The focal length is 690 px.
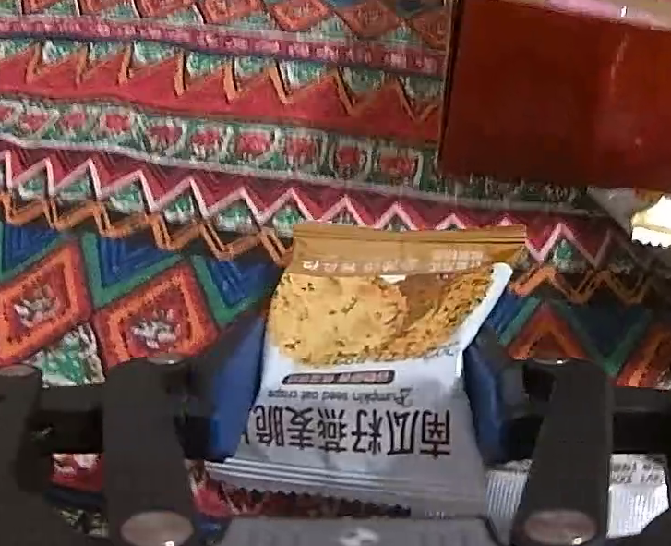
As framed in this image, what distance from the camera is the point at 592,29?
0.19 m

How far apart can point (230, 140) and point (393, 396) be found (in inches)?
5.97

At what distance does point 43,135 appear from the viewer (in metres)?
0.25

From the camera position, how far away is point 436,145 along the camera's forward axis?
0.838 ft

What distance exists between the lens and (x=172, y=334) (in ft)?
0.61

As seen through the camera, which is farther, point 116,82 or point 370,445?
point 116,82

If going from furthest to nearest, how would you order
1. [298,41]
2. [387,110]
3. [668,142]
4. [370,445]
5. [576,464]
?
[298,41] → [387,110] → [668,142] → [370,445] → [576,464]

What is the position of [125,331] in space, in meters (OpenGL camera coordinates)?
(-0.058, -0.017, -0.186)

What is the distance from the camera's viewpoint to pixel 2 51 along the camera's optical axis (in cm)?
29.3

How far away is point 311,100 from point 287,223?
7.6 cm

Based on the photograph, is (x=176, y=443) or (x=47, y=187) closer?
(x=176, y=443)

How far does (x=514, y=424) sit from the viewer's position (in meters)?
0.10

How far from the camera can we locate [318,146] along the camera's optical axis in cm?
25.2

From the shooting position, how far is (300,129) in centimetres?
25.9

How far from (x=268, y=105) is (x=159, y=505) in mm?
220

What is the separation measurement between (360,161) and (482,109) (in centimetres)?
4.9

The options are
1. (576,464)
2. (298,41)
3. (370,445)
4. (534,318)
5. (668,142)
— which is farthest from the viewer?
(298,41)

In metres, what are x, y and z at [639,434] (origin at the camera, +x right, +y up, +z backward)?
(0.045, -0.026, -0.096)

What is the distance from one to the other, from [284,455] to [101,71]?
0.699 ft

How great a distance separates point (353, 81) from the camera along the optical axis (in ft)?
0.94

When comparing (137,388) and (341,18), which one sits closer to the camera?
(137,388)

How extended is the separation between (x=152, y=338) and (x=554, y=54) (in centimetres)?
14.8

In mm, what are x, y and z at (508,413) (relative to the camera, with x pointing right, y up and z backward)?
(25, -21, -100)
